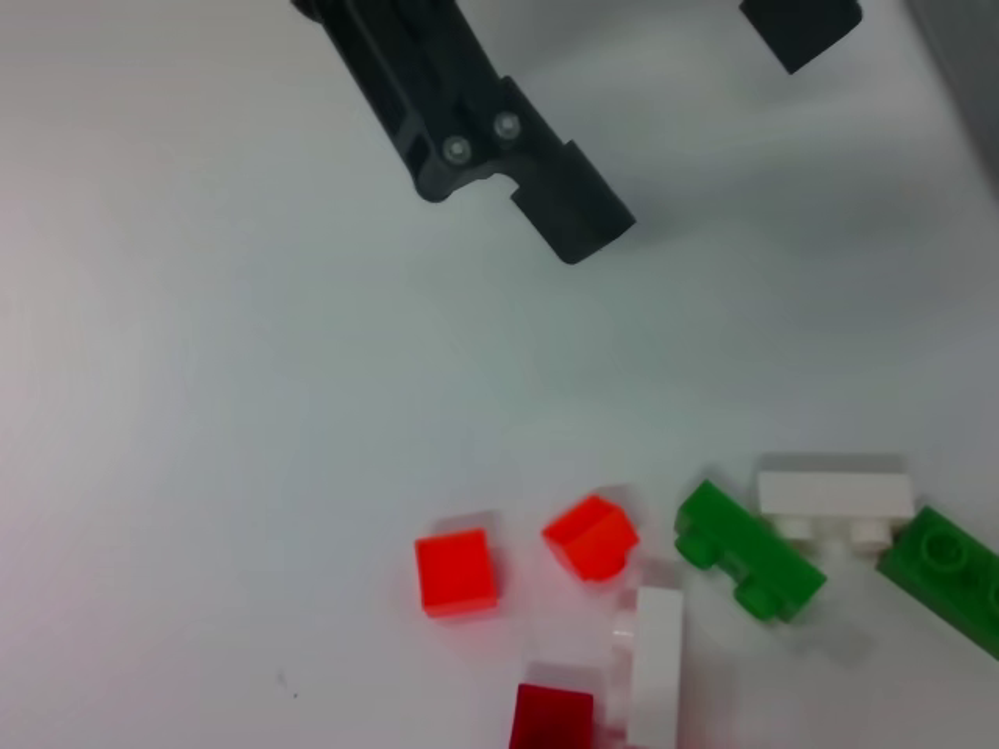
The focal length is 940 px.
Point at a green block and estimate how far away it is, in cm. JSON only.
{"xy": [775, 578], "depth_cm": 19.4}
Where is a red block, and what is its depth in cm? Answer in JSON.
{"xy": [553, 718], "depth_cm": 18.8}
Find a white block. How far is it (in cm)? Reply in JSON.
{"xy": [653, 710], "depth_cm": 18.4}
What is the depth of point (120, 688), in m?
0.205
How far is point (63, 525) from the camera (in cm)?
22.2
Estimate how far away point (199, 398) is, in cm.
23.5
